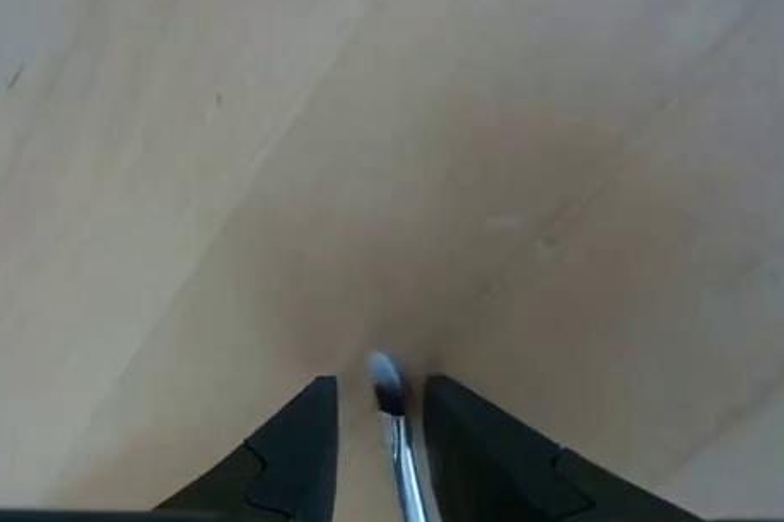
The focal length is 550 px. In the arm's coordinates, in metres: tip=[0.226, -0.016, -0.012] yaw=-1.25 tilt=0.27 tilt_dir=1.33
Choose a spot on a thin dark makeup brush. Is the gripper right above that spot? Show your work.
Thin dark makeup brush: at (398, 468)
Going straight down, the gripper lands at: (365, 397)
Gap right in the image ~ 0.007 m
Gap up in the image ~ -0.013 m
Image right, in the arm's axes = (cos(yaw), sin(yaw)) = (cos(-1.25), sin(-1.25)) = (0.315, -0.949)
Image up, in the arm's axes = (-sin(yaw), cos(yaw)) = (0.949, 0.315)
Move = gap right * image right + gap up * image up = 0.007 * (0.315, -0.949) + (-0.013) * (0.949, 0.315) = (-0.010, -0.011) m
Goal = tip + move = (0.226, -0.016) + (-0.010, -0.011) = (0.216, -0.027) m
Distance to move = sqrt((-0.010)**2 + (-0.011)**2) = 0.015 m
Lined up (within 0.02 m)? 0.015 < 0.02, so yes
